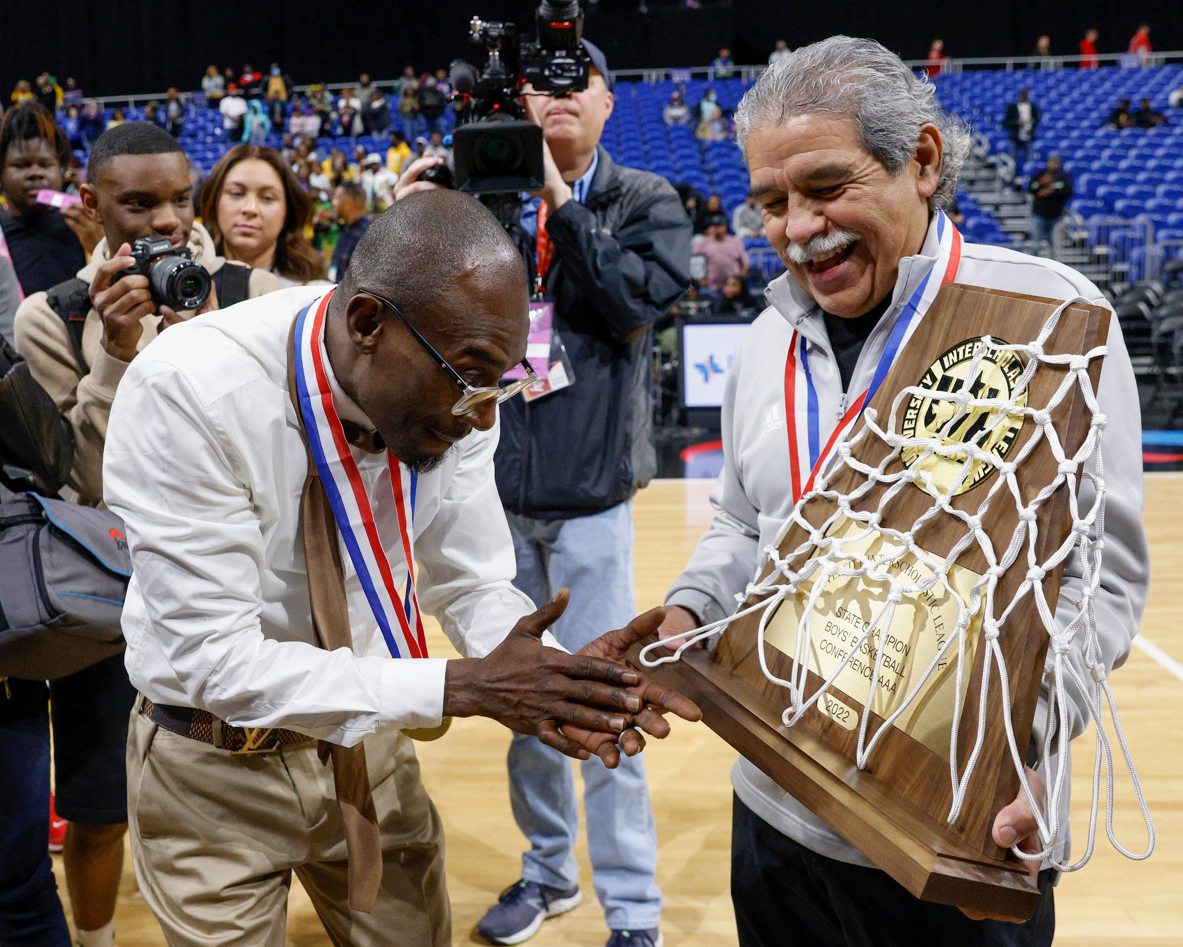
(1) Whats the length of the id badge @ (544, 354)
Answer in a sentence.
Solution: I'd say 0.14 m.
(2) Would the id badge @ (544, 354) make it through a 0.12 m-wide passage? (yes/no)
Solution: Yes.
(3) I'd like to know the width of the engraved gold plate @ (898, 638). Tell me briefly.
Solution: Roughly 0.18 m.
